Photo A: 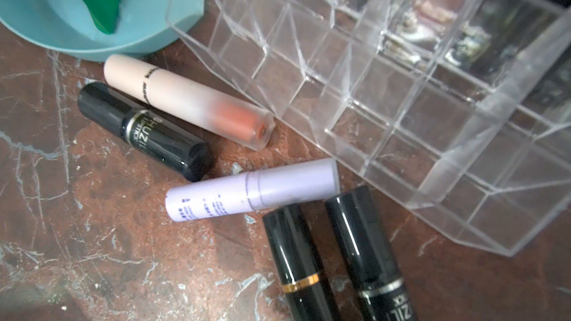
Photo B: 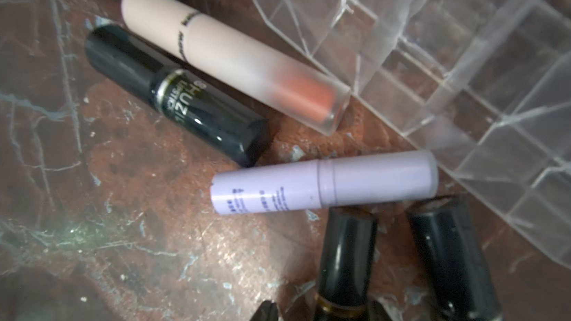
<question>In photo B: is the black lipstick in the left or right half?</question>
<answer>left</answer>
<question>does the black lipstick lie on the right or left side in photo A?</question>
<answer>left</answer>
